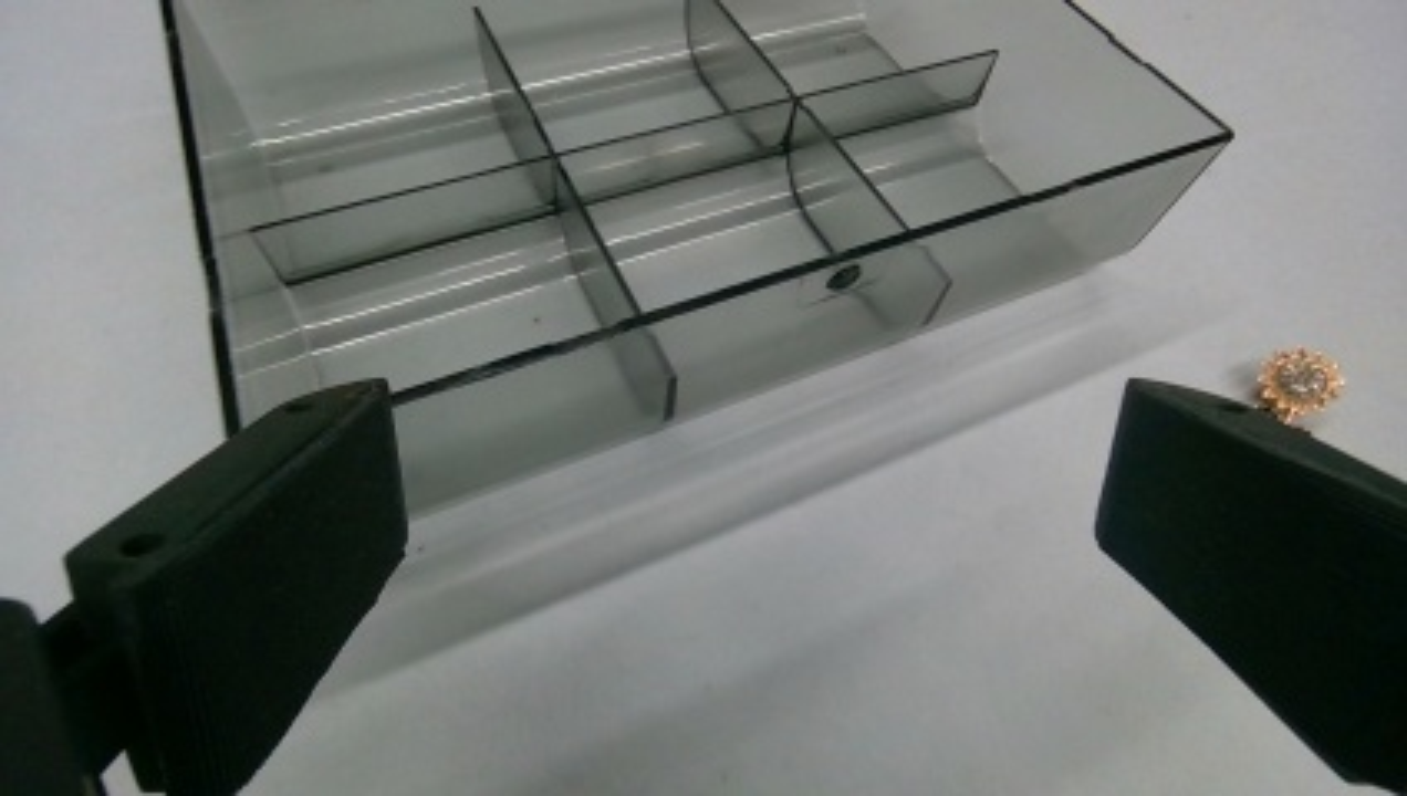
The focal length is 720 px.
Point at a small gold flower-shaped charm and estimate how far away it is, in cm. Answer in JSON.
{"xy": [1302, 383], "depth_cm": 15.5}
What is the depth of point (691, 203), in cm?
17.7
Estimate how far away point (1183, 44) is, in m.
0.24
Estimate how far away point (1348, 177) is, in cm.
20.7
